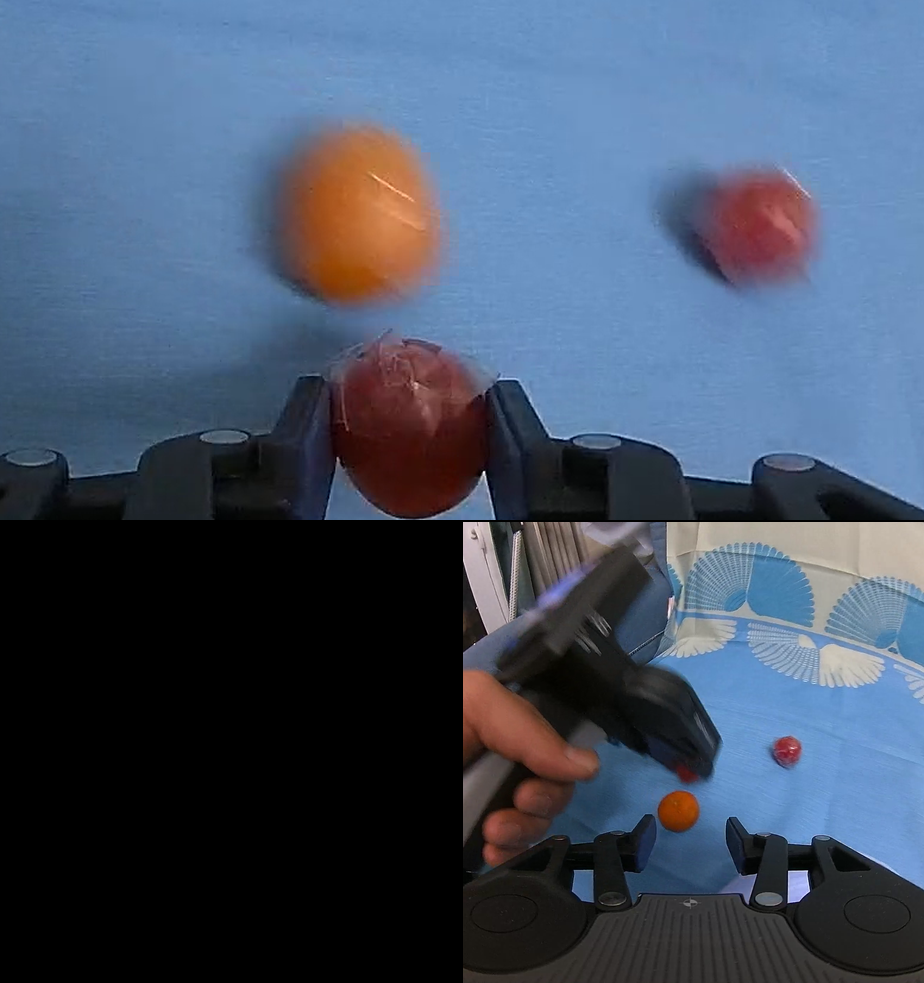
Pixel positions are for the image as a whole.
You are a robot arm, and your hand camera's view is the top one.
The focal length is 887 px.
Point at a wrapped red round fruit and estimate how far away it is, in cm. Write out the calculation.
Position in the image: (758, 225)
Opposite edges: (755, 169), (755, 285)
Span in the image = 285 - 169 = 116 px
True span: about 3.2 cm
Depth = focal length * true span / span in the image = 887 * 3.2 / 116 = 24.5 cm
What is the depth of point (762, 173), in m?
0.231
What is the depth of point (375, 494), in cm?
14.4
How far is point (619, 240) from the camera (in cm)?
23.7
